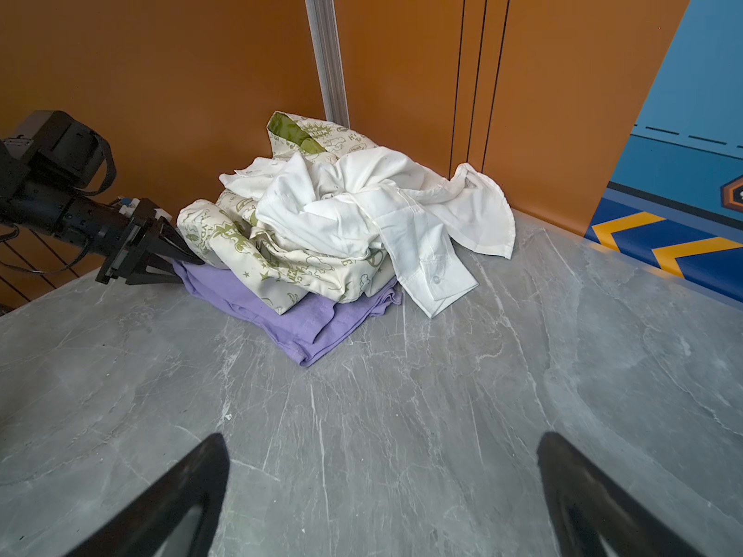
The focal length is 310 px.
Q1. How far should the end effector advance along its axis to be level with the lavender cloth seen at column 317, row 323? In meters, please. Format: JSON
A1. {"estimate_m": 0.266}

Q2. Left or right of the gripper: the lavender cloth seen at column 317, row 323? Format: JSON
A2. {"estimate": "left"}

